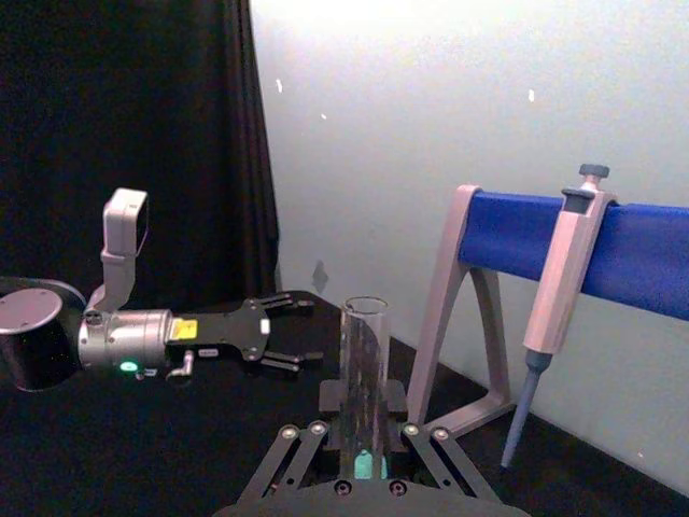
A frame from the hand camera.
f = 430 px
From the tube seen at column 365, row 361, how far is point column 437, row 120?
Options: 0.175 metres | 0.104 metres | 0.495 metres | 0.294 metres
0.495 metres
From point column 477, row 275, how far is point column 431, row 37?
Options: 0.323 metres | 0.187 metres
0.323 metres
From point column 475, row 308, how far is point column 320, row 101?
Options: 0.255 metres | 0.136 metres | 0.479 metres | 0.073 metres
0.479 metres
From point column 415, row 169, how far is point column 257, row 263?
Options: 0.551 metres | 1.090 metres
0.551 metres
Is point column 431, row 37 more than 1 metre from where the picture was taken?
Options: No | Yes
No
Depth of point column 320, row 101 from the viewer?
Options: 0.303 metres | 0.793 metres | 0.490 metres
0.793 metres
Camera-wise, point column 415, row 169 or the tube seen at column 365, row 361, which is closer?
Options: the tube seen at column 365, row 361 | point column 415, row 169
the tube seen at column 365, row 361
Identify the one closer to the camera: point column 475, row 308 or point column 257, row 263.
Options: point column 475, row 308 | point column 257, row 263
point column 475, row 308
